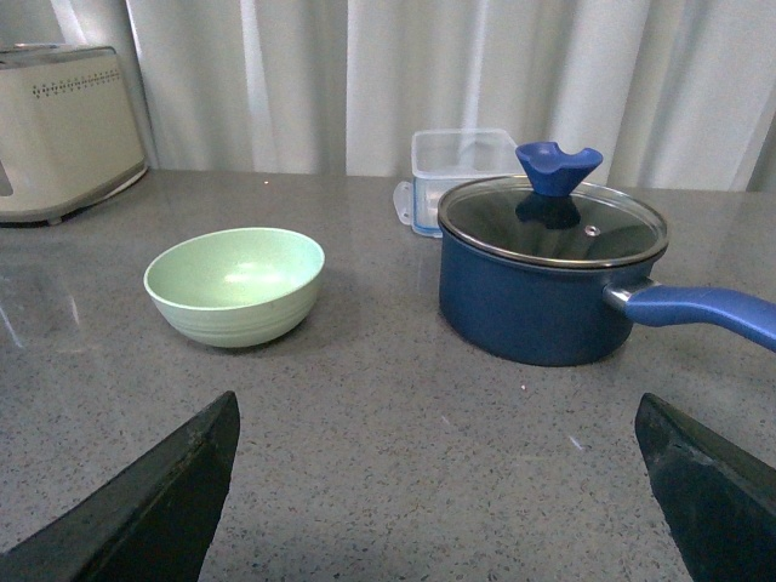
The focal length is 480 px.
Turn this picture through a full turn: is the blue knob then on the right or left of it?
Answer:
Right.
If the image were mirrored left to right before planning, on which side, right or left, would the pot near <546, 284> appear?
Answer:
Left.
